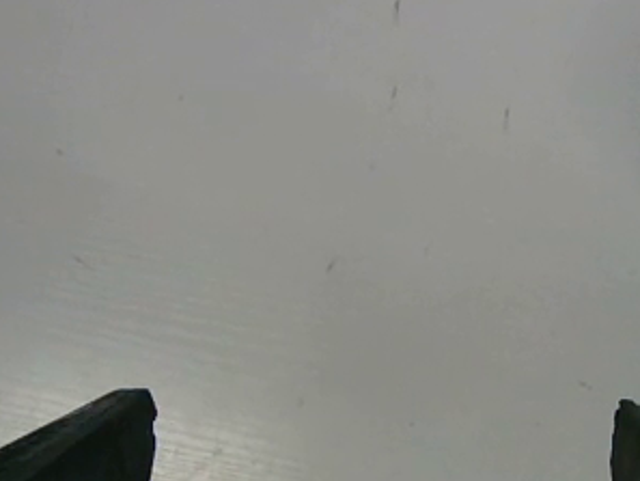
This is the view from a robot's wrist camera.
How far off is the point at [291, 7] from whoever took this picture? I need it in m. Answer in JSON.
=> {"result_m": 0.472}
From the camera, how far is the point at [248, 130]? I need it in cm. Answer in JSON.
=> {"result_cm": 44.2}
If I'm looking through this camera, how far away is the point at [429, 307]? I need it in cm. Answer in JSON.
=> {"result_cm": 42.0}
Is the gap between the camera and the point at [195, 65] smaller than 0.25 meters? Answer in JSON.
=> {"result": false}
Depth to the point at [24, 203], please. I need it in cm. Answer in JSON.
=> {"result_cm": 41.3}
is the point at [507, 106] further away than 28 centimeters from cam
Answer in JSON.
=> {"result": true}
